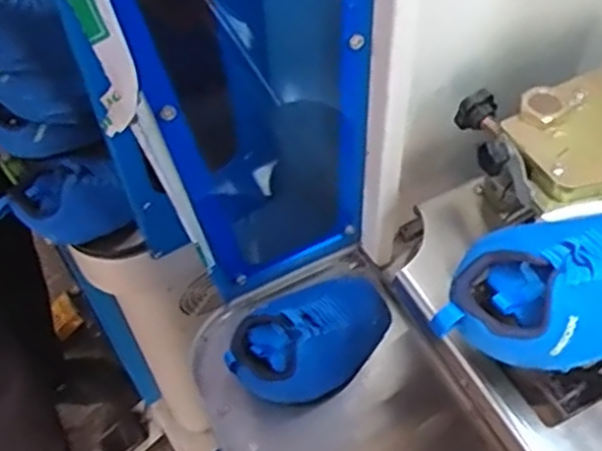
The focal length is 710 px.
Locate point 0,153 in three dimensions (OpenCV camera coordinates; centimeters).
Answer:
(-37.6, -9.0, 88.6)

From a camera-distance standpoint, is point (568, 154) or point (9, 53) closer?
point (568, 154)

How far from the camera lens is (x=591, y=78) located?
582 millimetres

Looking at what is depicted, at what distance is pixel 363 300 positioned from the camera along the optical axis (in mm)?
714

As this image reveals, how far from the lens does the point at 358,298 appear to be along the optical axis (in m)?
0.714

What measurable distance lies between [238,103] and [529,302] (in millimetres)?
374

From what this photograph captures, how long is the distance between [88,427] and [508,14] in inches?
50.88

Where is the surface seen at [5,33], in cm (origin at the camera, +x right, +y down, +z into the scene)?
(-30.4, -19.7, 73.1)

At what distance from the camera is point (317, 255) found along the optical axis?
0.753 meters

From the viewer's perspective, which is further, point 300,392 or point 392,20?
point 300,392

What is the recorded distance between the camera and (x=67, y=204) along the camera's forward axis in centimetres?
77.0

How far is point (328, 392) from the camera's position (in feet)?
2.259

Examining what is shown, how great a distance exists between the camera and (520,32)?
2.054 feet

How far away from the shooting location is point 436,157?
0.710m

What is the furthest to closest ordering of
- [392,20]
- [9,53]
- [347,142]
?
[9,53] > [347,142] > [392,20]

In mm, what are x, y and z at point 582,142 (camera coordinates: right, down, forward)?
(214, -63, 544)

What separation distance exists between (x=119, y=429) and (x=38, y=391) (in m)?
0.184

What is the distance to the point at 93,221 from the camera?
32.24 inches

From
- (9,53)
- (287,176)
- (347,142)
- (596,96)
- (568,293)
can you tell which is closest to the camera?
(568,293)

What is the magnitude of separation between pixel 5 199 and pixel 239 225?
0.256 metres

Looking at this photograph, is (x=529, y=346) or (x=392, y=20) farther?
(x=392, y=20)

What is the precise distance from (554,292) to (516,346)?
0.041 meters

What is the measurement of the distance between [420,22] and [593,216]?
7.51 inches
